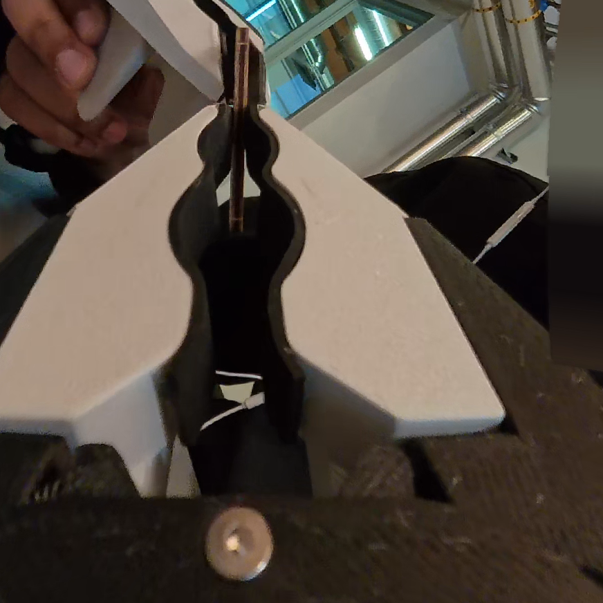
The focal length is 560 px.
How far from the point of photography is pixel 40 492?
0.205ft

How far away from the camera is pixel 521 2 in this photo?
2.604 meters

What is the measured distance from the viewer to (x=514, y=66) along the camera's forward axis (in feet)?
9.929

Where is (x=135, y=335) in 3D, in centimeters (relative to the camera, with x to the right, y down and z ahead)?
(-2.2, 0.4, 7.6)

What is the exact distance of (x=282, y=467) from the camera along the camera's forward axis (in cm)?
30.5

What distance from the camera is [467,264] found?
90mm

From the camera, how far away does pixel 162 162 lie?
10.3 cm

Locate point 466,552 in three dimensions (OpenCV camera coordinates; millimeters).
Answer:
(14, 21, 58)

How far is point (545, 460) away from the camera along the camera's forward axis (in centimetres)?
7.0

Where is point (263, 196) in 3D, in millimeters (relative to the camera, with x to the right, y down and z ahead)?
(-7, -21, 104)

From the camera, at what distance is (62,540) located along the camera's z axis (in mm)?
55

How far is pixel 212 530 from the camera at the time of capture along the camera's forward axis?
0.058 meters
